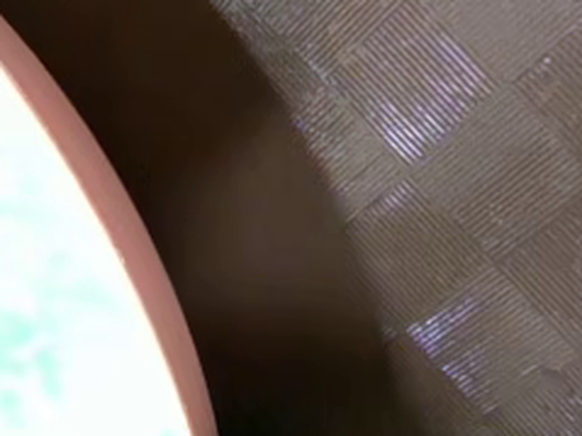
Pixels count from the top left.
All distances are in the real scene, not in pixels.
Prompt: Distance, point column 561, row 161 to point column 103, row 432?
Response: 2.5 in

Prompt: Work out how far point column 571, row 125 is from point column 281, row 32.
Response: 1.2 in

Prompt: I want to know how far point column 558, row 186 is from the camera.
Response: 3.1 in

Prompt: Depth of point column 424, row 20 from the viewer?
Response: 3.1 in

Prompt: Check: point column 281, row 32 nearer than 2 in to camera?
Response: nope

